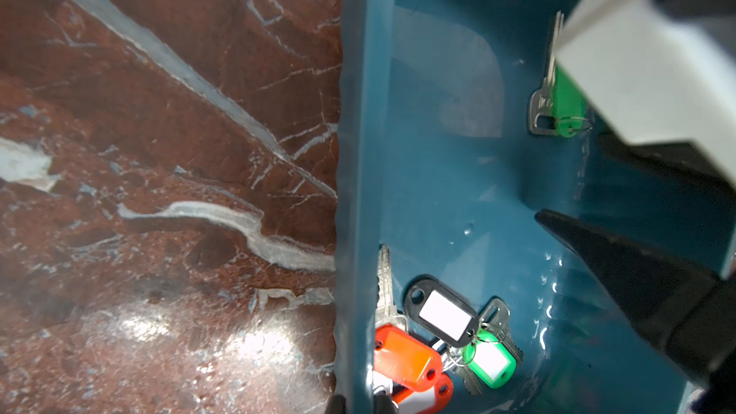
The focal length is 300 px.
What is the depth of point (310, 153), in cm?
12.0
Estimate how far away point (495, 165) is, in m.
0.15
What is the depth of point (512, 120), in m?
0.15
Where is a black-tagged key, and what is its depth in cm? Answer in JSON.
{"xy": [434, 305], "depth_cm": 14.9}
